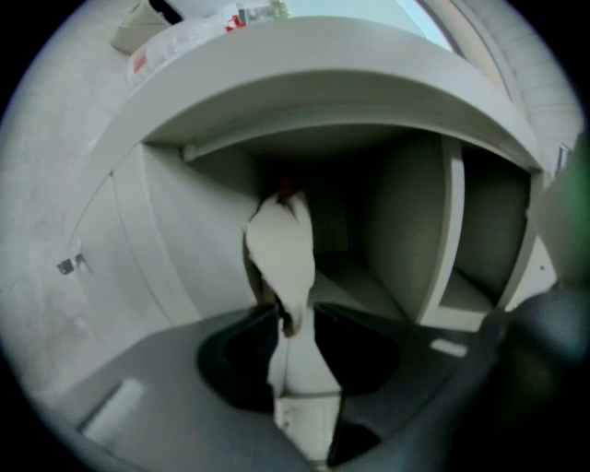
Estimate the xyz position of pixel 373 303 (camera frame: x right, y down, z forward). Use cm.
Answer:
(15.0, 13.4, 23.5)

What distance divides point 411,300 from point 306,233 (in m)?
0.203

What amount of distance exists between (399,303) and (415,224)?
15.3cm

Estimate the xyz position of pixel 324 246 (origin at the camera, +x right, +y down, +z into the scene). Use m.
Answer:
(0.091, 0.037, 0.440)

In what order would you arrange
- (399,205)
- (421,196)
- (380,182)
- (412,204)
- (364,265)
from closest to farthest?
(421,196) < (412,204) < (399,205) < (380,182) < (364,265)

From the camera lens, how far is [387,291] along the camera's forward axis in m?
0.253

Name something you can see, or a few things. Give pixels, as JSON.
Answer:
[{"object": "bag", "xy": [280, 253]}]

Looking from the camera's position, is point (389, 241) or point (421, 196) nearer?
point (421, 196)

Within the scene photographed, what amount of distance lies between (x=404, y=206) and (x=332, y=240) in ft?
0.893

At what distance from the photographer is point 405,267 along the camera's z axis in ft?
0.629

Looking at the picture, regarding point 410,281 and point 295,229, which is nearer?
point 295,229

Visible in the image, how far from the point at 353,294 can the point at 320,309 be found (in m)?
0.219

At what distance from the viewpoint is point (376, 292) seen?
0.260 metres

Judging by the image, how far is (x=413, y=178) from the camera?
0.145 meters

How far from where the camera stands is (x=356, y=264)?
372 mm

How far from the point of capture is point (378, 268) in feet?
0.958

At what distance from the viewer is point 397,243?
0.683 feet

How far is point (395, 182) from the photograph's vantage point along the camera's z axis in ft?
0.612
